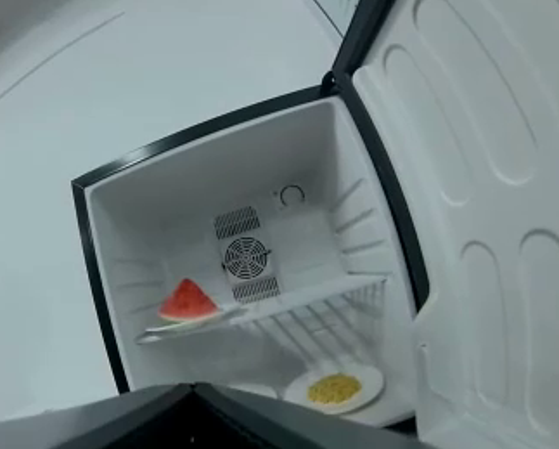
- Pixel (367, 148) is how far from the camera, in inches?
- approx. 12.3 inches
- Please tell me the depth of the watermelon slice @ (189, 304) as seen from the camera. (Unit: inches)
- approx. 13.8 inches
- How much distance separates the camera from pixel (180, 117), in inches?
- approx. 27.6 inches
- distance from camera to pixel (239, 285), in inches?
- approx. 19.5 inches
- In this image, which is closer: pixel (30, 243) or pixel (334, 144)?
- pixel (334, 144)
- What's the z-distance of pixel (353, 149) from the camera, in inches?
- approx. 13.5 inches
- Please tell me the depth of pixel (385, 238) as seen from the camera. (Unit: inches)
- approx. 13.1 inches
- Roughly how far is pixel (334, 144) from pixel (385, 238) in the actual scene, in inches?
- approx. 5.8 inches
